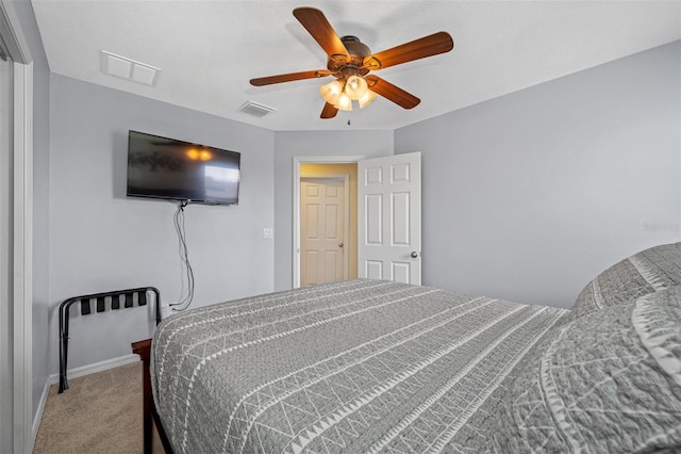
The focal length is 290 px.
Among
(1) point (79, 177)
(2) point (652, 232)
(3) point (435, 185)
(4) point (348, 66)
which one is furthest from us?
(3) point (435, 185)

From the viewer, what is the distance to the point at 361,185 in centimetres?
351

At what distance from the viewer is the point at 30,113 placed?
1.47 meters

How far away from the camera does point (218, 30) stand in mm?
1791

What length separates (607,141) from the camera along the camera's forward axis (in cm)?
216

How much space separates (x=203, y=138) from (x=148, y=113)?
0.51m

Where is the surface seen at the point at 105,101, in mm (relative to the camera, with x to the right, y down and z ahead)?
(-1981, -1056, 2461)

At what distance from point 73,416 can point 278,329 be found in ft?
5.77

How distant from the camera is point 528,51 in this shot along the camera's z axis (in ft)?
6.57

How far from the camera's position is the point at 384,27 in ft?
5.64

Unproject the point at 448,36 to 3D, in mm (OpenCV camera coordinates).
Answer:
(503, -885, 1358)

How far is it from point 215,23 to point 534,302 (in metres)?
3.11

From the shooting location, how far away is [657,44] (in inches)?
76.3

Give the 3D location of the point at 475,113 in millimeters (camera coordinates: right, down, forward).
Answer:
(1318, -1110, 2854)

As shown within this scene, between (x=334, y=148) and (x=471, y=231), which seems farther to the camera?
(x=334, y=148)

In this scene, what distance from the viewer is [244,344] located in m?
0.96

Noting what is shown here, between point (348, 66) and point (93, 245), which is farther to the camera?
point (93, 245)

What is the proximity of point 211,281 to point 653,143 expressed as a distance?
383 centimetres

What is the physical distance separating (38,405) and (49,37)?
2.28 metres

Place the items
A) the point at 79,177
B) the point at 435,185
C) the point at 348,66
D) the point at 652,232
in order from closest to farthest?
the point at 348,66 < the point at 652,232 < the point at 79,177 < the point at 435,185

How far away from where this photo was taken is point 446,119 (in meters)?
3.07

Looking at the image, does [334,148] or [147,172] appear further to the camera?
[334,148]

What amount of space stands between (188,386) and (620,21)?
2833 millimetres
